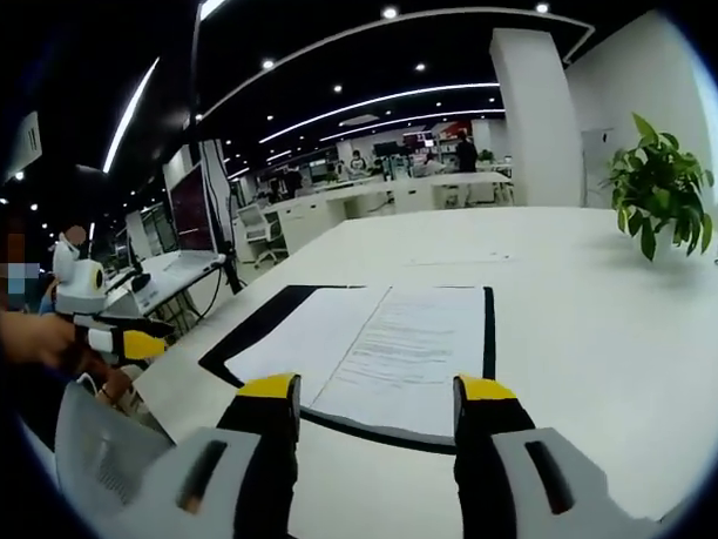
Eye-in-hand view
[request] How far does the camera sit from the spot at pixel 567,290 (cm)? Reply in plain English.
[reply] The z-distance from the camera to the spot at pixel 567,290 is 33 centimeters.
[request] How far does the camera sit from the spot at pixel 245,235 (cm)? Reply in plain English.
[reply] The z-distance from the camera to the spot at pixel 245,235 is 326 centimeters.
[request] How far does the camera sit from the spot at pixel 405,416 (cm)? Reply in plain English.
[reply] The z-distance from the camera to the spot at pixel 405,416 is 22 centimeters.
